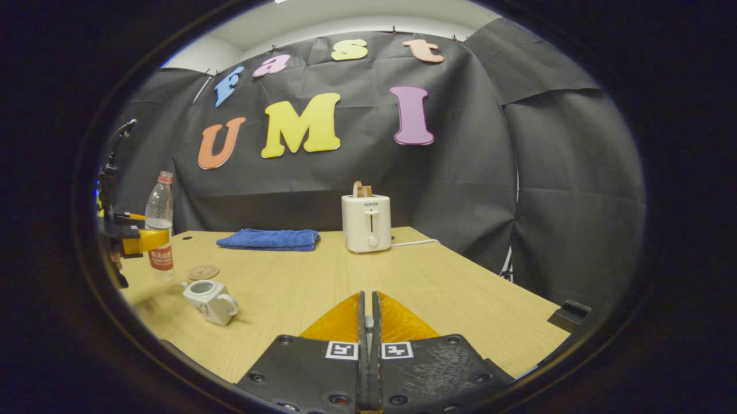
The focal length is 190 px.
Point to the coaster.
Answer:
[203, 271]

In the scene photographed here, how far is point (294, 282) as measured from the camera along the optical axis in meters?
0.347

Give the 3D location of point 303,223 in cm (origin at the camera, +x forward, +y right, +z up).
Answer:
(78.2, -26.6, 0.6)

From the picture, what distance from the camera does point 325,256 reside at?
50.3 centimetres

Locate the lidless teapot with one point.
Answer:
(208, 300)

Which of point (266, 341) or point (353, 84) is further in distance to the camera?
point (353, 84)

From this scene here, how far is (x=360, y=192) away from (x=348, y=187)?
16.4 cm

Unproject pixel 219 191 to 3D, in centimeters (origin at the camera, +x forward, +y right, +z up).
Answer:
(74.5, -74.4, 19.3)

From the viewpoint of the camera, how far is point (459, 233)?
729 mm

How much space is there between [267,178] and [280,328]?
73.8 cm

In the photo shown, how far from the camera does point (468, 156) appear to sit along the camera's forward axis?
65.5 centimetres

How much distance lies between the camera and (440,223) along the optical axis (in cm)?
74.4

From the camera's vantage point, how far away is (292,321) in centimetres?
22.1

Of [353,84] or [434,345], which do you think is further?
[353,84]

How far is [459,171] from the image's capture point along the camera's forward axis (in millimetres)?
680

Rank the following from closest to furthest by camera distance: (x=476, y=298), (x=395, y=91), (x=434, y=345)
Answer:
(x=434, y=345) < (x=476, y=298) < (x=395, y=91)

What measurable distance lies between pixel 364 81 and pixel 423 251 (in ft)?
2.814

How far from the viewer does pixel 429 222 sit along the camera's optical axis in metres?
0.757

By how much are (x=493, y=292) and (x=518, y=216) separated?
2.002ft
